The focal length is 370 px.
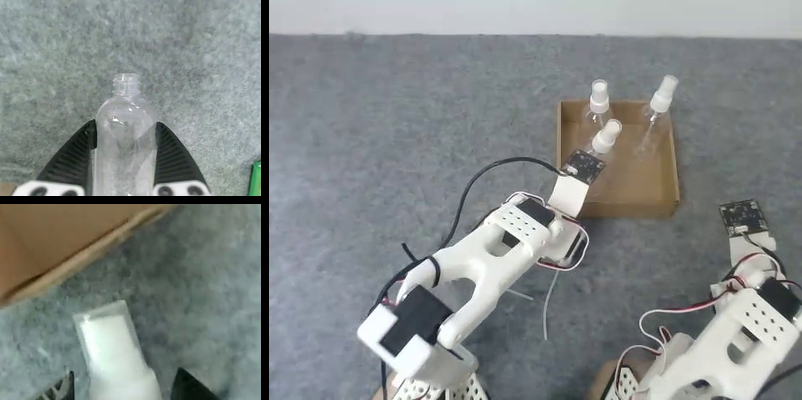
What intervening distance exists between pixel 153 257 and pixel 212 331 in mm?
31

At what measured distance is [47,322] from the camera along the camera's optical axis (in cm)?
12.3

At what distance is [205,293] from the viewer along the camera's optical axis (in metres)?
0.124

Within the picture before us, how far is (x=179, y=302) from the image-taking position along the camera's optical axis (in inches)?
4.87

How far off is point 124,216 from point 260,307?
0.053m

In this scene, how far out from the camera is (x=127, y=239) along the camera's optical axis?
0.395 ft

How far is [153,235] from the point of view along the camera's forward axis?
12.1 cm

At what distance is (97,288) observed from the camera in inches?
4.82

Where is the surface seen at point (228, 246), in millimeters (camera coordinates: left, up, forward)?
(-31, 17, 121)

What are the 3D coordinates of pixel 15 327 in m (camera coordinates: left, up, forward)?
(0.038, -0.008, 0.123)

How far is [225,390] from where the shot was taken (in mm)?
128

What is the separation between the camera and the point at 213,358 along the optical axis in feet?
0.415

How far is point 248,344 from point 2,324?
82mm

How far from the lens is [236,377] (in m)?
0.127

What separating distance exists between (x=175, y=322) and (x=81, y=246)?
0.040m

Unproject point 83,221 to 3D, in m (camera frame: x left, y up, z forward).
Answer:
(0.015, 0.026, 0.126)
